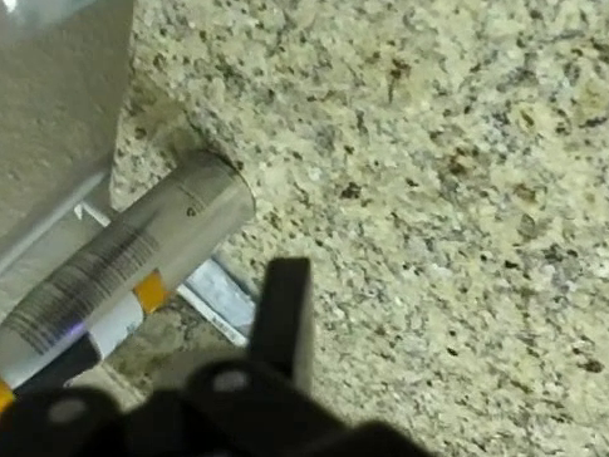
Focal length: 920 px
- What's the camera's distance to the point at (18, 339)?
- 0.475 m
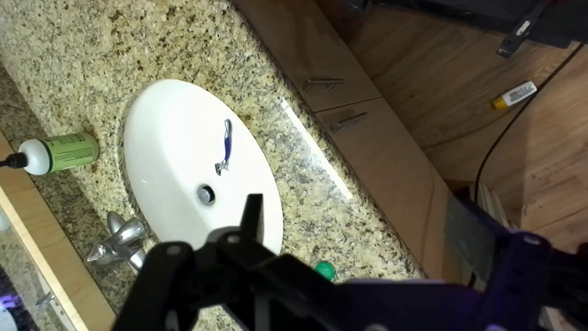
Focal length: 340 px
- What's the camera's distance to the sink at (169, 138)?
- 0.690 m
